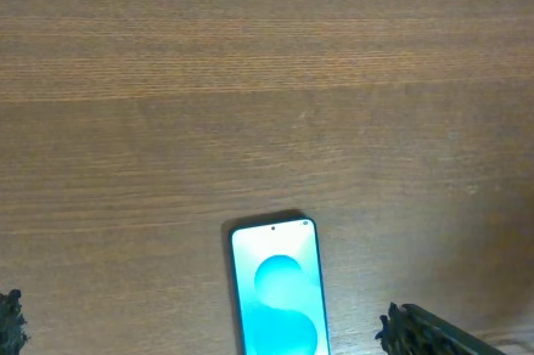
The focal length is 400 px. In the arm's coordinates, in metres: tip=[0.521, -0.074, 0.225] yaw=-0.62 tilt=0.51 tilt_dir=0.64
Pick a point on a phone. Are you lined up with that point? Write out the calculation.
Phone: pixel (276, 264)
Spot straight below the gripper: (161, 230)
Error right in the picture ≈ 0.096 m
Error up in the picture ≈ -0.027 m
Picture right, in the arm's axes = (cos(yaw), sin(yaw)) = (cos(-0.62), sin(-0.62)) = (0.814, -0.581)
Picture up, in the arm's axes = (-sin(yaw), cos(yaw)) = (0.581, 0.814)
Move = error right × picture right + error up × picture up = 0.096 × (0.814, -0.581) + (-0.027) × (0.581, 0.814) = (0.062, -0.078) m
New position = tip + move = (0.521, -0.074) + (0.062, -0.078) = (0.583, -0.152) m
Distance to move = √(0.062² + (-0.078)²) = 0.100 m
Lined up (within 0.02 m)? 0.100 ≥ 0.02, so no
